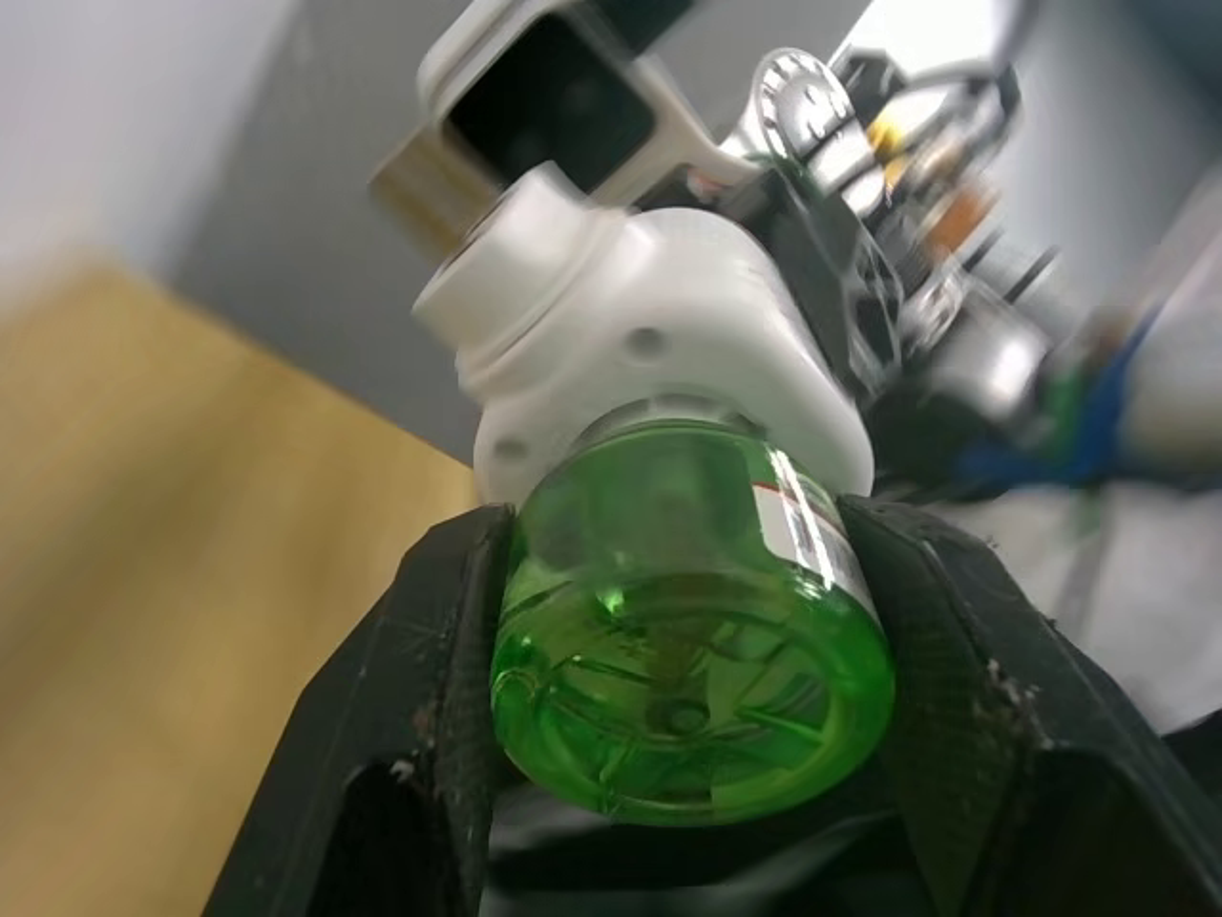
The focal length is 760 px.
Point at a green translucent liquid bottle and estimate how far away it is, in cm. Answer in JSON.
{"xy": [692, 646], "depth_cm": 7.6}
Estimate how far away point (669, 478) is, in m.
0.084
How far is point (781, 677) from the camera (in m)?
0.077
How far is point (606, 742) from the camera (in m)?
0.084
